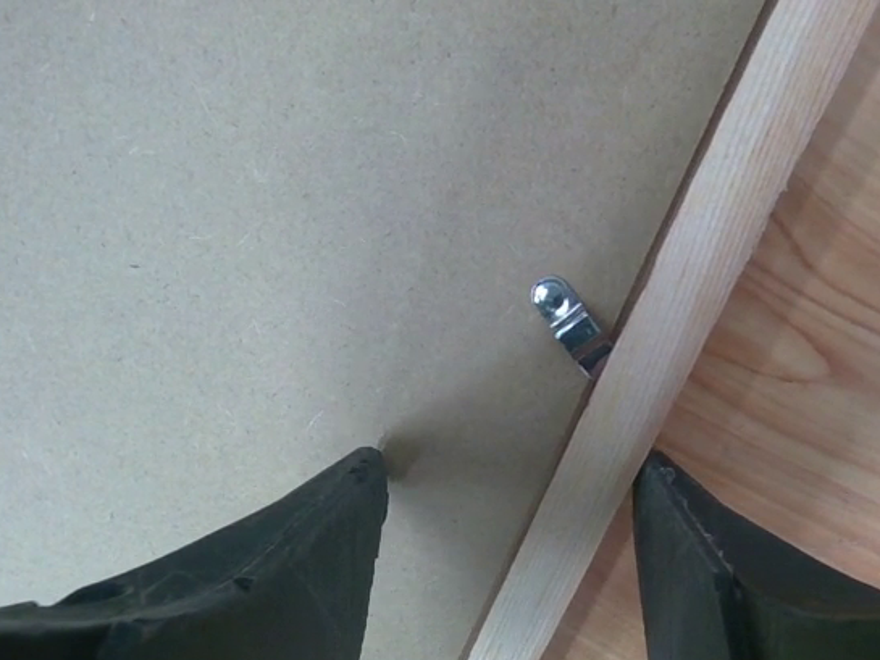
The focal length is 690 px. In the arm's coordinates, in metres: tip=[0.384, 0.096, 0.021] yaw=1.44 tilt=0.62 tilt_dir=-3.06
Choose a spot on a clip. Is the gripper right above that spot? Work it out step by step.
Clip: at (567, 317)
Spot straight below the gripper: (505, 456)
Offset right in the picture: about 0.014 m
Offset up in the picture: about 0.032 m
Picture right, in the arm's axes = (cos(yaw), sin(yaw)) = (cos(1.44), sin(1.44)) = (0.130, 0.991)
Picture up, in the arm's axes = (-sin(yaw), cos(yaw)) = (-0.991, 0.130)
Move = offset right * picture right + offset up * picture up = 0.014 * (0.130, 0.991) + 0.032 * (-0.991, 0.130) = (-0.030, 0.018) m
Goal = tip + move = (0.384, 0.096) + (-0.030, 0.018) = (0.354, 0.114) m
Length of the move = sqrt((-0.030)^2 + 0.018^2) = 0.035 m
Lined up (within 0.02 m)? 0.035 >= 0.02, so no
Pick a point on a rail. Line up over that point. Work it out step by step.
Rail: at (595, 460)
Spot straight below the gripper: (505, 456)
Offset right in the picture: about 0.021 m
Offset up in the picture: about 0.008 m
Picture right, in the arm's axes = (cos(yaw), sin(yaw)) = (cos(1.44), sin(1.44)) = (0.130, 0.991)
Picture up, in the arm's axes = (-sin(yaw), cos(yaw)) = (-0.991, 0.130)
Move = offset right * picture right + offset up * picture up = 0.021 * (0.130, 0.991) + 0.008 * (-0.991, 0.130) = (-0.005, 0.022) m
Goal = tip + move = (0.384, 0.096) + (-0.005, 0.022) = (0.379, 0.118) m
Length of the move = sqrt((-0.005)^2 + 0.022^2) = 0.023 m
Lined up before moving (within 0.02 m)? 0.023 >= 0.02, so no
